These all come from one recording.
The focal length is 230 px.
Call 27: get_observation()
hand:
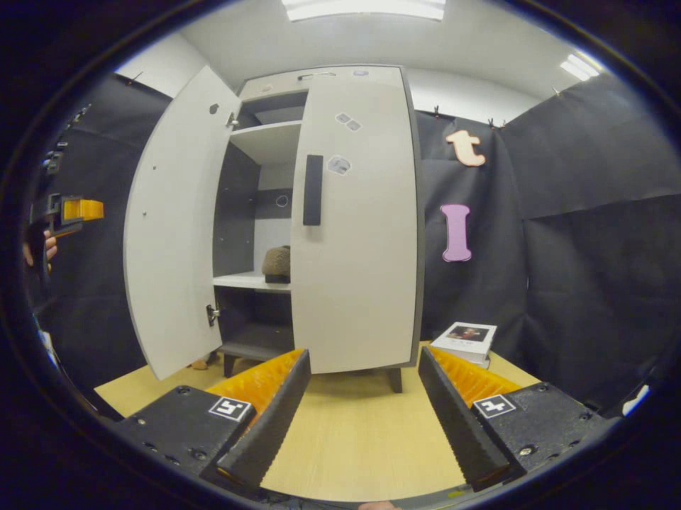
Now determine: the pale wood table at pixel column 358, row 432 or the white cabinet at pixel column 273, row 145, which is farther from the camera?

the white cabinet

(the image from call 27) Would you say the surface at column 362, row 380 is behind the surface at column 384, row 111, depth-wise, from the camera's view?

yes

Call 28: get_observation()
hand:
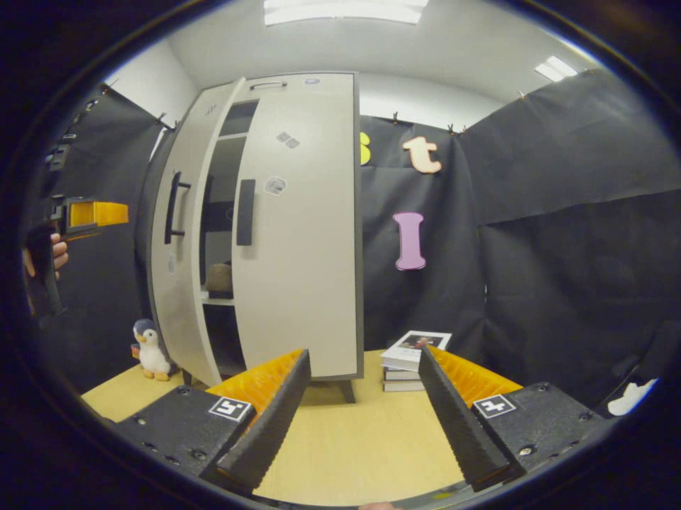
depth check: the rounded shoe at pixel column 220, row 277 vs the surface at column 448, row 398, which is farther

the rounded shoe at pixel column 220, row 277

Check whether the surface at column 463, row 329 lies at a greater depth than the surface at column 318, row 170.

yes

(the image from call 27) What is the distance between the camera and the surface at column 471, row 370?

0.095 metres

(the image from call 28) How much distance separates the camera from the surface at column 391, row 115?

1.109 metres

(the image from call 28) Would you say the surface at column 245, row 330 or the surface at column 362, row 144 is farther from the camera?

the surface at column 362, row 144

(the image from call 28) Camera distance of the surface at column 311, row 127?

0.465 metres

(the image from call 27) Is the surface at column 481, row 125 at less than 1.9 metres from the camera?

yes

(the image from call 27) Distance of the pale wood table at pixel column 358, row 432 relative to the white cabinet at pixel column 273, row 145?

0.863 metres

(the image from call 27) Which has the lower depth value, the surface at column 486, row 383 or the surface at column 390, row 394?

the surface at column 486, row 383

